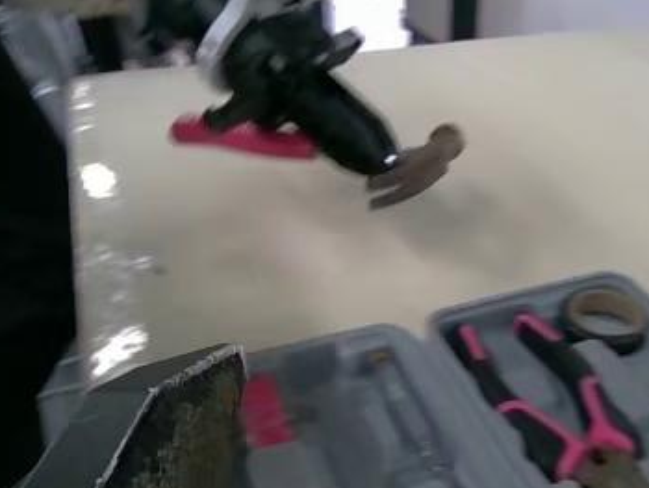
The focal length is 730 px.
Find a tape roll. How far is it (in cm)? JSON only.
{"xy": [596, 314], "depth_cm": 35.1}
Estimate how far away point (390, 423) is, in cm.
30.2
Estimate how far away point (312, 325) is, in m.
0.366
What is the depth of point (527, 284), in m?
0.391
